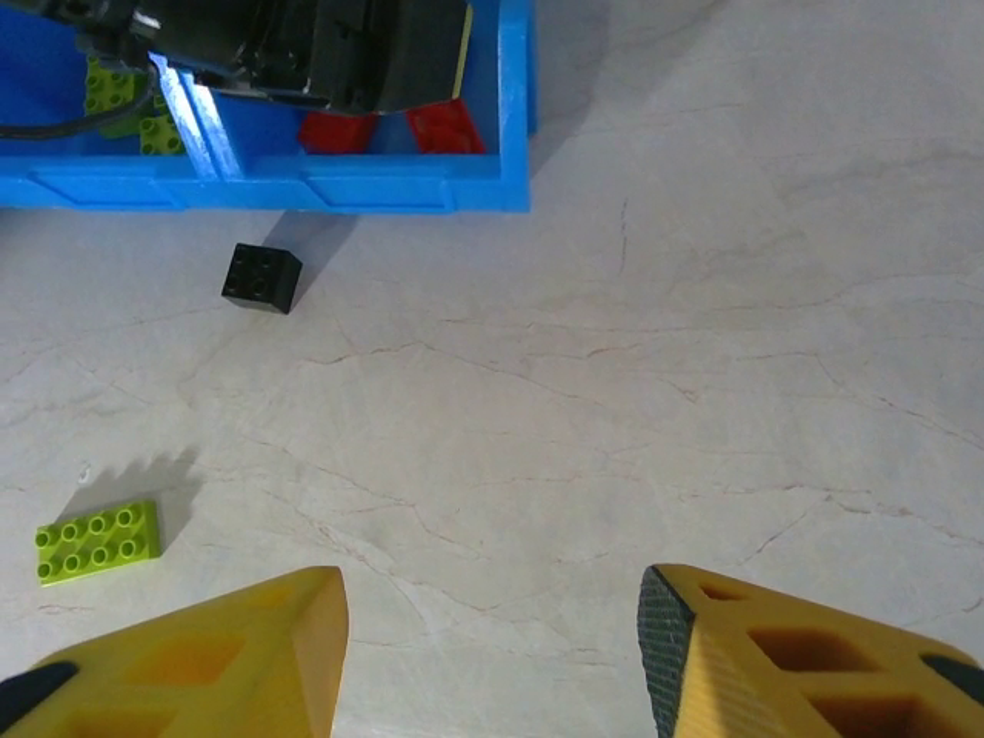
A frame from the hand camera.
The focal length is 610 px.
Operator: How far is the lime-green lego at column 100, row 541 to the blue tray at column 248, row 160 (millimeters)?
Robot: 215
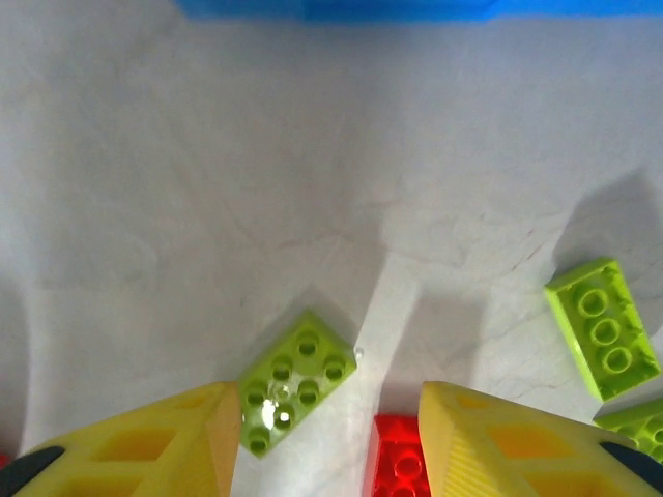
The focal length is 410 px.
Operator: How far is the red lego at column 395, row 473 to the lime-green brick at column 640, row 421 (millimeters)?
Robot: 127
